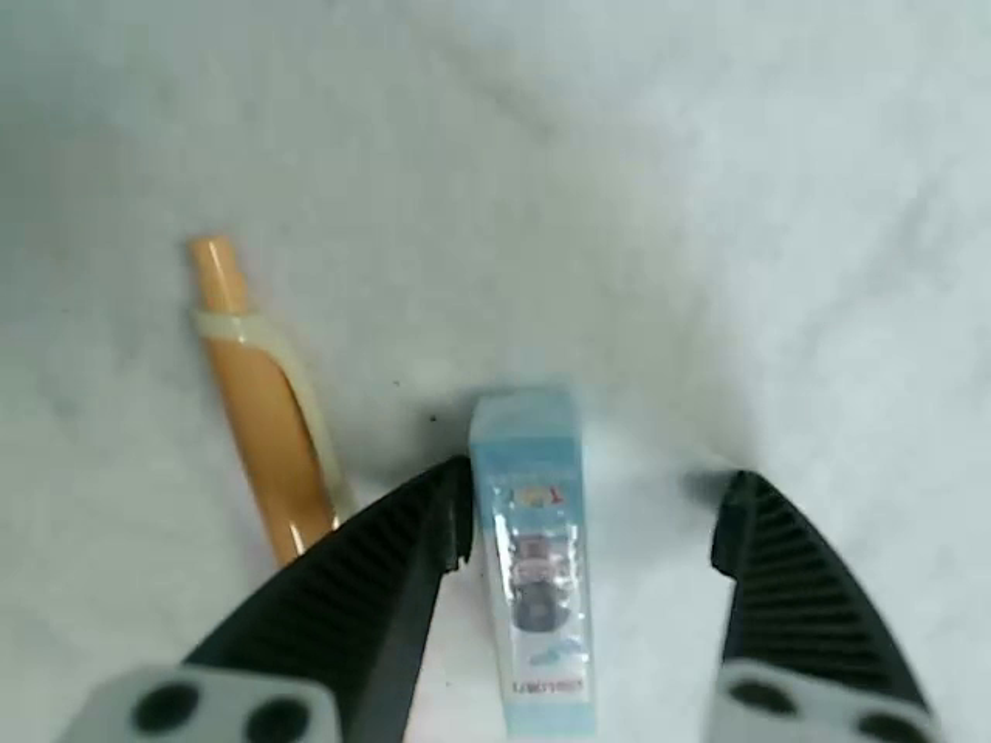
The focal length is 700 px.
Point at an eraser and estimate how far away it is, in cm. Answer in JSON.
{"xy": [534, 559], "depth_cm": 13.0}
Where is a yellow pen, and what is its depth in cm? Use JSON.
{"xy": [265, 403], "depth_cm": 13.1}
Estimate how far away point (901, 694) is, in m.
0.080
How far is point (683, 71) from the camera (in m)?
0.112
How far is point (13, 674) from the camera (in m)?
0.162
